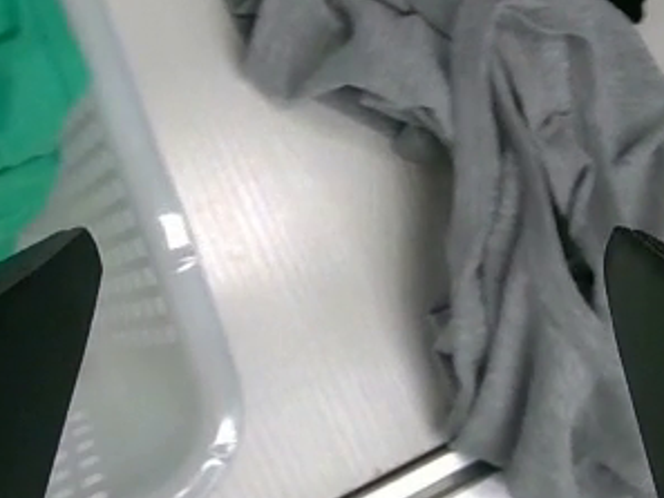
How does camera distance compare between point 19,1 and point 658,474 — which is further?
point 19,1

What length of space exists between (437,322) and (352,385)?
0.158 ft

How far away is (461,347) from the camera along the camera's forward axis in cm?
37.8

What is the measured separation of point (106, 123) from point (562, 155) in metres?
0.196

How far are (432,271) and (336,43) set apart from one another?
119 millimetres

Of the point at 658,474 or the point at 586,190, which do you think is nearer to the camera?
the point at 658,474

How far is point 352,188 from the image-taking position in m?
0.411

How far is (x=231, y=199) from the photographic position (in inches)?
15.59

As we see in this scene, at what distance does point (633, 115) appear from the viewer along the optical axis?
40.2 centimetres

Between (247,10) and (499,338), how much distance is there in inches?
7.17

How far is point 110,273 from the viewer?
0.332 m

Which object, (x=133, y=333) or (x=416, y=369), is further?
(x=416, y=369)

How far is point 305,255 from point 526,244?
10.1cm

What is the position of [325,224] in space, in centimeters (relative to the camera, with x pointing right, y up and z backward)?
(-0.3, 1.2, -40.7)

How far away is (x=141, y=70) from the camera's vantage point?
0.386 meters

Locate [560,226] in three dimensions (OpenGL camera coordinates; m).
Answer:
(0.099, 0.010, -0.381)

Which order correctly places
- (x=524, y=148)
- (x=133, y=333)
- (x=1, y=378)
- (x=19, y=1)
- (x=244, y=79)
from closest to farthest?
(x=1, y=378), (x=19, y=1), (x=133, y=333), (x=524, y=148), (x=244, y=79)

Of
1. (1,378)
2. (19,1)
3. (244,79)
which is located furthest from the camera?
(244,79)

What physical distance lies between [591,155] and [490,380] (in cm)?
10.8

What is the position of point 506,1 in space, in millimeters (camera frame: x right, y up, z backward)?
(72, 103, -354)

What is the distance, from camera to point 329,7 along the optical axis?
0.375m

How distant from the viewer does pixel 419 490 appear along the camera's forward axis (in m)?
0.413

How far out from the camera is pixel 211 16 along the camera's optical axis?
39.5 centimetres
